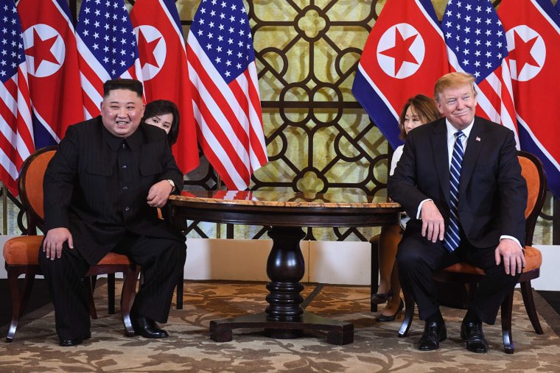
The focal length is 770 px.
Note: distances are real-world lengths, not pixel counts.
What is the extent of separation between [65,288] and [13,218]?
2.60 meters

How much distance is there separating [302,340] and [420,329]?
2.18 ft

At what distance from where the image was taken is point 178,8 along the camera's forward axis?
5629 mm

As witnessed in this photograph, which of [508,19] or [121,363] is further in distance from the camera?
[508,19]

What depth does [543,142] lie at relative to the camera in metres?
5.16

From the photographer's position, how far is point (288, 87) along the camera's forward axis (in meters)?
5.59

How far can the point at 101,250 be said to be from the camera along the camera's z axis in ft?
11.6

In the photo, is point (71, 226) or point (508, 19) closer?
point (71, 226)

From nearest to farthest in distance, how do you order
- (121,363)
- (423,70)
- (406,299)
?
1. (121,363)
2. (406,299)
3. (423,70)

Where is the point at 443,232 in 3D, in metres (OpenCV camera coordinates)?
(0.72, 0.20, 3.36)

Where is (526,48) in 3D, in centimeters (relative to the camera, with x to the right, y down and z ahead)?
(167, -93, 521)

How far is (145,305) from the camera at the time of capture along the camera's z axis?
3.56 meters

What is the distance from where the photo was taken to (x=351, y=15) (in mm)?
5547

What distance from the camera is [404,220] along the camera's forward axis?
4.63 m

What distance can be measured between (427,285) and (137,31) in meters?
2.97

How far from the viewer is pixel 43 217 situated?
12.4 ft

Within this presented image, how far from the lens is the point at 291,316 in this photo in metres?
3.66

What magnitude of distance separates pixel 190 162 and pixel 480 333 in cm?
246

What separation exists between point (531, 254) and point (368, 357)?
3.13 feet

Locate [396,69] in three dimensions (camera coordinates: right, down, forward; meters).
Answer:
(0.79, -0.80, 5.23)

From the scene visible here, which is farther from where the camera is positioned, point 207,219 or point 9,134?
point 9,134

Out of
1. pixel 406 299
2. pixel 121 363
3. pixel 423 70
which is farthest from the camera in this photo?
pixel 423 70

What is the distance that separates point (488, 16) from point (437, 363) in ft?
9.42
